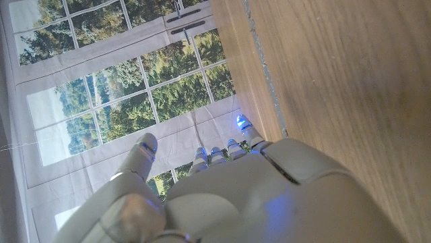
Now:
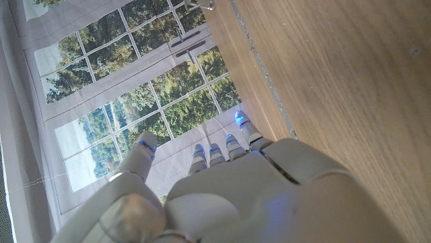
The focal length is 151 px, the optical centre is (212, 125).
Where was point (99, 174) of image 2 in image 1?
[74, 150]
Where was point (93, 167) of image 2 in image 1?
[67, 142]
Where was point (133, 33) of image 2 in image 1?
[125, 0]
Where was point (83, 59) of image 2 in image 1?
[66, 21]
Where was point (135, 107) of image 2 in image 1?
[120, 83]
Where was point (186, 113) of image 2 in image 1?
[175, 98]
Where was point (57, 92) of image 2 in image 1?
[33, 54]
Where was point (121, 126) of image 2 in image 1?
[103, 102]
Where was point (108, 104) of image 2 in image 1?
[90, 76]
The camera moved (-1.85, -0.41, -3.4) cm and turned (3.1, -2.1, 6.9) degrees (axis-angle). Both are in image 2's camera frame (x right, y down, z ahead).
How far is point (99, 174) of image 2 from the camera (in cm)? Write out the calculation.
Match in image 1: (74, 150)
Lens distortion: small
With the camera's turn undone = (74, 150) rotated by (-3.1, 2.1, -6.9) degrees = (86, 173)
Shift in x = 86 - 99 = -13 px
Pixels from centre = 86 - 212 = -126 px
Depth = (focal length * move right - pixels from centre * move ahead) / shift = (151 * (-1.85) - (-126) * (-3.4)) / (-13) = (-279.35 - 428.4) / (-13) = -707.75 / (-13) = 54.4 cm
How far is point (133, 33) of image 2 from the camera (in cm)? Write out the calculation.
Match in image 1: (125, 0)
Lens distortion: small, but non-square pixels can throw off triangulation
Depth by eye ≈ 62.2 cm
